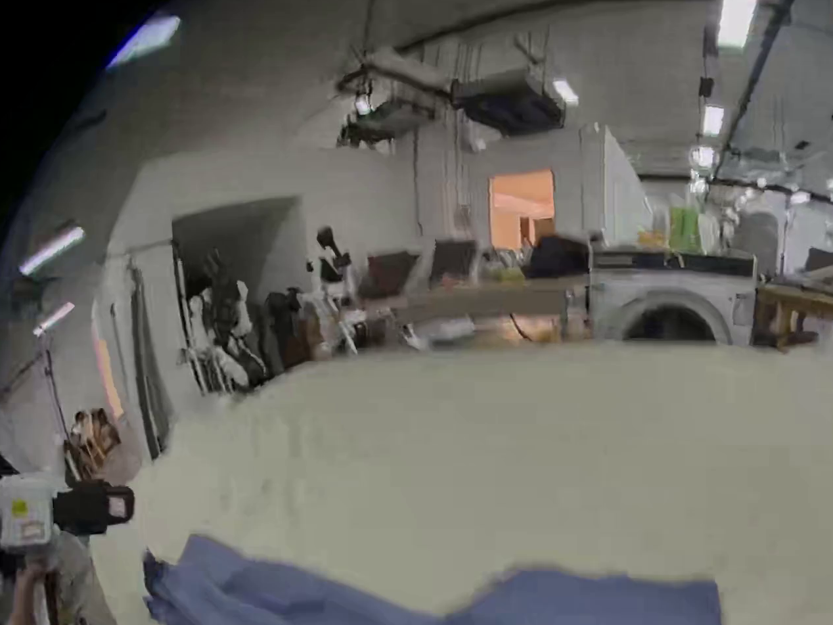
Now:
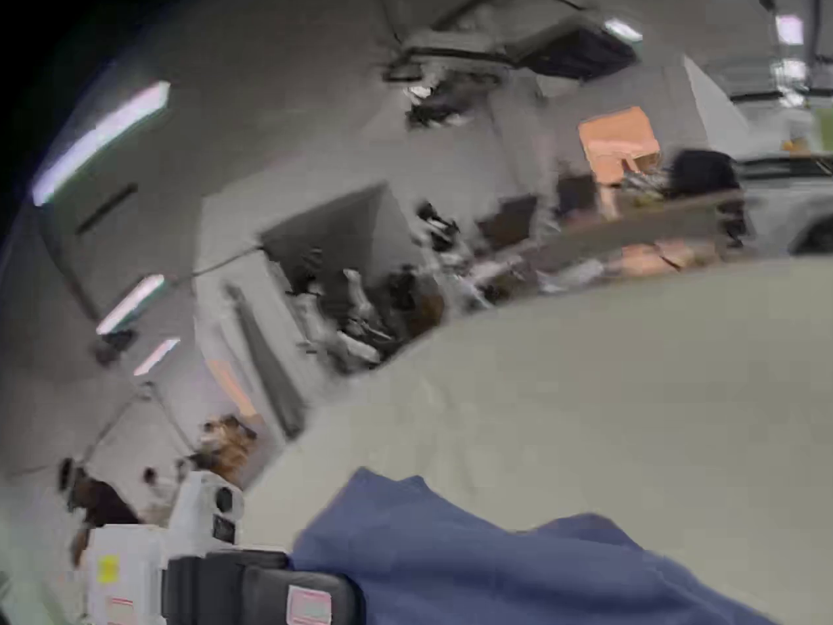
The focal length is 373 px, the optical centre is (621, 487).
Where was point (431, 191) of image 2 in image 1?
[337, 216]
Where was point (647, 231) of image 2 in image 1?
[503, 303]
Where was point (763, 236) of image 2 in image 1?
[602, 320]
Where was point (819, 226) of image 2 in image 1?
[656, 313]
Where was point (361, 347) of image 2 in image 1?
[234, 367]
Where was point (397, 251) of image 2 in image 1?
[289, 272]
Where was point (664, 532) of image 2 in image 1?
[410, 544]
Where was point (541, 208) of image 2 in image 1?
[419, 266]
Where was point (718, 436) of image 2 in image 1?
[466, 486]
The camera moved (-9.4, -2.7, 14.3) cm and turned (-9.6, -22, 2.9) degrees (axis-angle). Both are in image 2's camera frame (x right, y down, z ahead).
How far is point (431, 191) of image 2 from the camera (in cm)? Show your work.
Match in image 1: (337, 216)
Lens distortion: too large to triangulate
Depth by eye ~ 354.2 cm
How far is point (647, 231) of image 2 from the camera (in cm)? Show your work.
Match in image 1: (503, 303)
Lens distortion: too large to triangulate
Depth by eye ~ 96.4 cm
